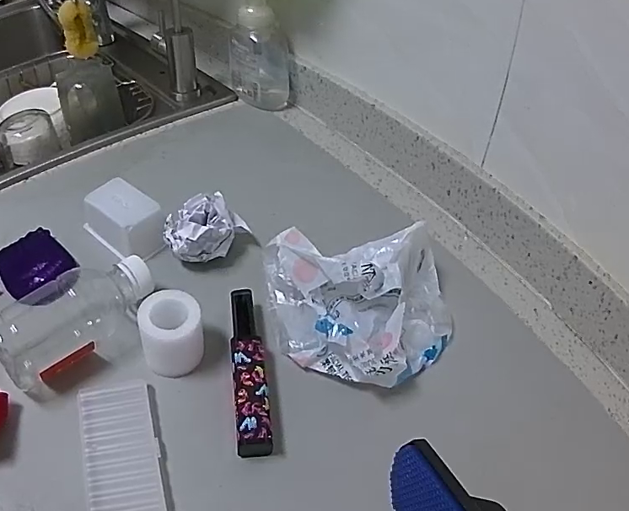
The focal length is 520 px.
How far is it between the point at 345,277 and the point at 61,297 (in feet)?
0.748

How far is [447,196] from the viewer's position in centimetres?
49.7

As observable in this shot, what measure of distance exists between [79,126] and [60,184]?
0.141 meters

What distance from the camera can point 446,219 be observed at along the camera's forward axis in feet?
1.645

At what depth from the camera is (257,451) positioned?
1.011 feet

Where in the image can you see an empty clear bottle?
(70,327)

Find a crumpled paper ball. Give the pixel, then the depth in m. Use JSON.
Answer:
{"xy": [201, 225], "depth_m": 0.406}

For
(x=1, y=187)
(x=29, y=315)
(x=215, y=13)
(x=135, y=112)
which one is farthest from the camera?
(x=215, y=13)

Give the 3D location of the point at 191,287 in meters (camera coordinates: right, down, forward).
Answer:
(-0.098, 0.026, 0.406)

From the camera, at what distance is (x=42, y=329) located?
1.176 ft

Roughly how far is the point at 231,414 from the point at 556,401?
25.4cm

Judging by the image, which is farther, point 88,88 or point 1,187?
point 88,88

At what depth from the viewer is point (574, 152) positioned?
37.3cm

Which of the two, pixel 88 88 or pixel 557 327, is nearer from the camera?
pixel 557 327

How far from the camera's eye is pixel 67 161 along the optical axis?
0.515 m

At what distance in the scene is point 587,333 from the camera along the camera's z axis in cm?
40.8

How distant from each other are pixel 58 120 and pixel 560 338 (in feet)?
2.011

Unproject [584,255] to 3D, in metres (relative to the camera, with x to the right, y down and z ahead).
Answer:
(0.232, -0.005, 0.396)

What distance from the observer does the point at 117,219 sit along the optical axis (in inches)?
15.90

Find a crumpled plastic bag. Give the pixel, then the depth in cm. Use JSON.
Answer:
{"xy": [357, 307], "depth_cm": 36.6}
